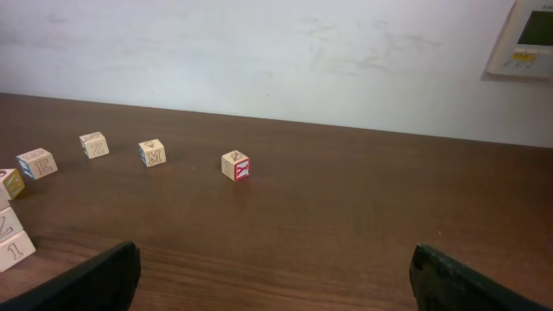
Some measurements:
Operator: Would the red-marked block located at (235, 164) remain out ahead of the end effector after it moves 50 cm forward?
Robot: No
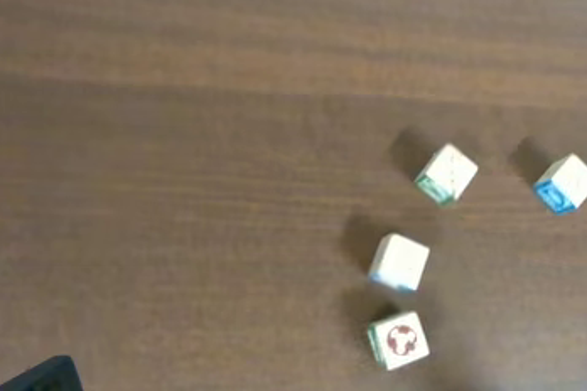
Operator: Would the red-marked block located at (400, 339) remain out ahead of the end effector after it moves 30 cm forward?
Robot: No
